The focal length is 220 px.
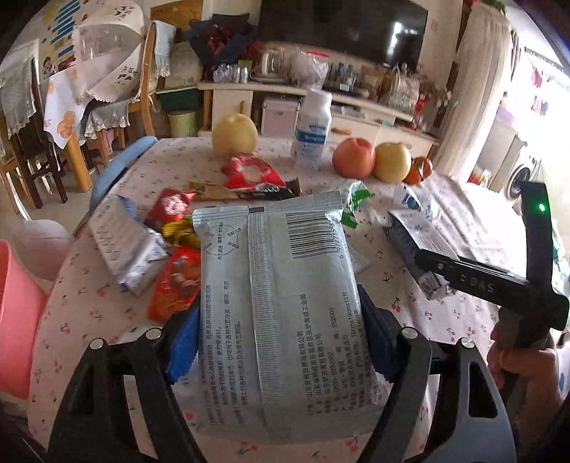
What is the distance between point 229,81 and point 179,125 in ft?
1.517

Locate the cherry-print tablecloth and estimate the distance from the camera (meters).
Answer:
[445, 313], 0.200 meters

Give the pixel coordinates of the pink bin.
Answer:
(17, 306)

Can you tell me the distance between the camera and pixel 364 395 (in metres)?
0.070

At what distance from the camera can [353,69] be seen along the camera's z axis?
1163 millimetres

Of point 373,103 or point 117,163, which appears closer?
point 117,163

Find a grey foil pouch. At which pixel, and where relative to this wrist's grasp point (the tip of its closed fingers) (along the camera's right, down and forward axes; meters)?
(281, 303), offset (0.000, -0.002, -0.032)

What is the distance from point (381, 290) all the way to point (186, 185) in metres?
0.302

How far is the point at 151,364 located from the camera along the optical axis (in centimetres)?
5.4

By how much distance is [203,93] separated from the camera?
109.8 centimetres

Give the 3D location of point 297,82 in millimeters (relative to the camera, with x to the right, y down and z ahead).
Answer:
(94, -901, 1089)

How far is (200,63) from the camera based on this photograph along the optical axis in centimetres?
101.2

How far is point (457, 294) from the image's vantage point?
221mm

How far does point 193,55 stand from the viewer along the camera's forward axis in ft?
3.168

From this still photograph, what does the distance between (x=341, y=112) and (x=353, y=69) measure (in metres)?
0.379

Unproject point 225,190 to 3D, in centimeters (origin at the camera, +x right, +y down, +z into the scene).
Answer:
(-7.4, -5.5, 27.9)

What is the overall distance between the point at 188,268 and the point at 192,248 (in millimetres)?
21

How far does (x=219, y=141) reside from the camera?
1.074ft

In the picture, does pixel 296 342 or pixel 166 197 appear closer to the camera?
pixel 296 342
